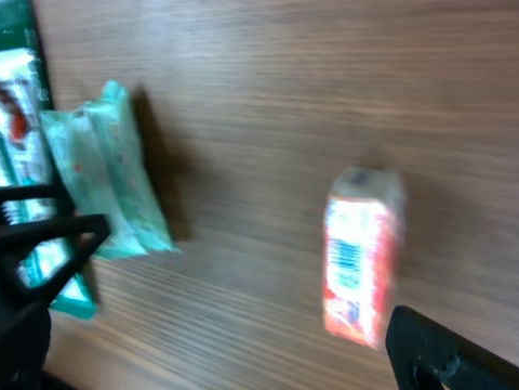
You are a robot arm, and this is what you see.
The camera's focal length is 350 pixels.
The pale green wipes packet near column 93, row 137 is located 19.4 centimetres from the end effector's fingertips.
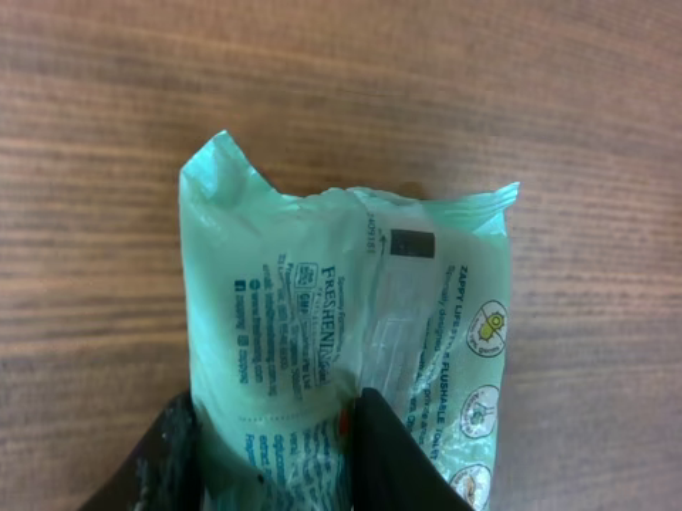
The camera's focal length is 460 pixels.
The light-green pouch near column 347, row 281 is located 3.3 centimetres from the end effector's fingertips.
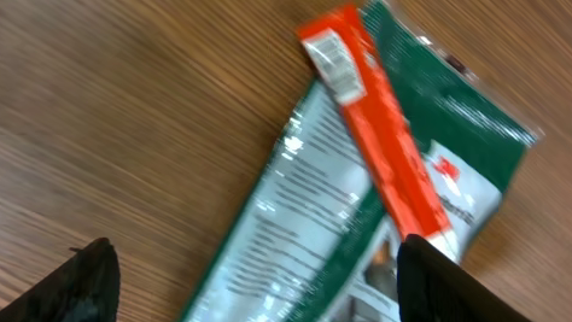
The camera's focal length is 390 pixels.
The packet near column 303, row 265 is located 11.1 centimetres from the end effector's fingertips.
